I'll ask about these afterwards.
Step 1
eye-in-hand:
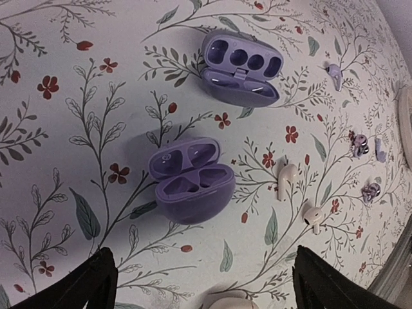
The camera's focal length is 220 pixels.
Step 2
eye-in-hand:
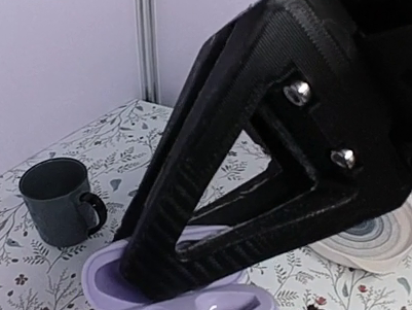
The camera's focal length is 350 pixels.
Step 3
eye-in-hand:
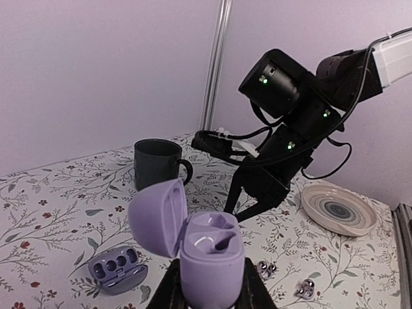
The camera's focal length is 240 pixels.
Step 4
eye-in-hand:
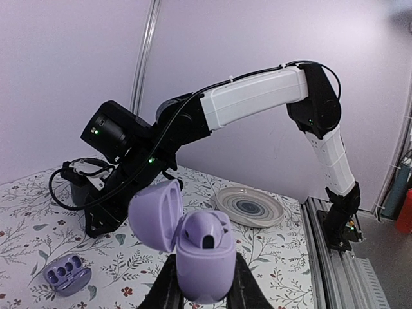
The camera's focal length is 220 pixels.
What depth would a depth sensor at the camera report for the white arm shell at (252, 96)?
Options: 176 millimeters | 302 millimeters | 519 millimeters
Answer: 302 millimeters
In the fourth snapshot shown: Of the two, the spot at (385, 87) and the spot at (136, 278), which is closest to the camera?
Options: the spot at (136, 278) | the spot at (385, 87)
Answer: the spot at (136, 278)
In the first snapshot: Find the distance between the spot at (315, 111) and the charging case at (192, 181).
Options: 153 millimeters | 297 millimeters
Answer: 153 millimeters
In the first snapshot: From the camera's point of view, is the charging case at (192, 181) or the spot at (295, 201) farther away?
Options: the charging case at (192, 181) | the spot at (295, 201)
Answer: the spot at (295, 201)
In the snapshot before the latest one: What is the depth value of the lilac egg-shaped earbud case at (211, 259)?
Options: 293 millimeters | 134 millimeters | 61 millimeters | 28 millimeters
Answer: 61 millimeters
